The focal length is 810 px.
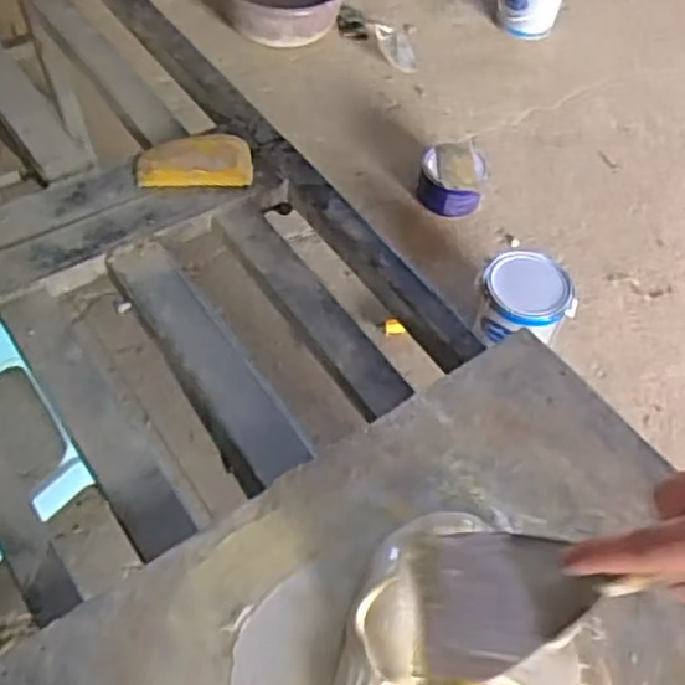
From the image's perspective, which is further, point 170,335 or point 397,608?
point 170,335

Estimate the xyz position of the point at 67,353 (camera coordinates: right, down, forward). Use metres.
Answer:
(-0.206, 0.008, 0.612)

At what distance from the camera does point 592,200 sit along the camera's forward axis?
182.4cm

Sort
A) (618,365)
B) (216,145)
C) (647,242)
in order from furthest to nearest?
(647,242)
(618,365)
(216,145)

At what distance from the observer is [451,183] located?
1.68 m

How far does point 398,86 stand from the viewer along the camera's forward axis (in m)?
2.02

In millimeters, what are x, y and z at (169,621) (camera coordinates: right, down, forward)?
(-101, 163, 483)

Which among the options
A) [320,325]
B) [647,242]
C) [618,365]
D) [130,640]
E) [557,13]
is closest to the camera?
[130,640]

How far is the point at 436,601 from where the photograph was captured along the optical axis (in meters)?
0.46

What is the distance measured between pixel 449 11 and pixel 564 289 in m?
1.16

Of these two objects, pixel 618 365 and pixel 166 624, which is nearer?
pixel 166 624

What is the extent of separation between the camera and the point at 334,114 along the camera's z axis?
192.8 centimetres

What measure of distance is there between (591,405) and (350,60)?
164.2cm

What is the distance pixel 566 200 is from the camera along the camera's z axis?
1808 millimetres

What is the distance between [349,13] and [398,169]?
644 mm

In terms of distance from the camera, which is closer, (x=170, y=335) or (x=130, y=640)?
(x=130, y=640)

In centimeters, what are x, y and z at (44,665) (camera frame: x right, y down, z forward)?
(-16.9, 18.3, 46.7)

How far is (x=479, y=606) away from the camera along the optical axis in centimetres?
44.4

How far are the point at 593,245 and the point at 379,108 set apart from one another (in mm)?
621

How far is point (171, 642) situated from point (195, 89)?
22.34 inches

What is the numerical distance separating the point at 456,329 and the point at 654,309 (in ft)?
3.68

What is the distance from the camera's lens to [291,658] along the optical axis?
0.47m

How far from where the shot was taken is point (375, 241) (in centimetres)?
70.3
